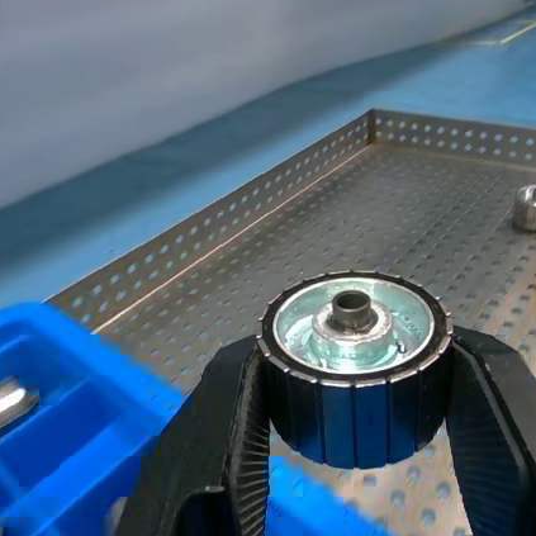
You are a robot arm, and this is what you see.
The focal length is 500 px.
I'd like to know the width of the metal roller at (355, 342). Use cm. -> 3.1 centimetres or so.
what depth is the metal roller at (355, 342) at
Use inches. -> That's 3.3 inches.
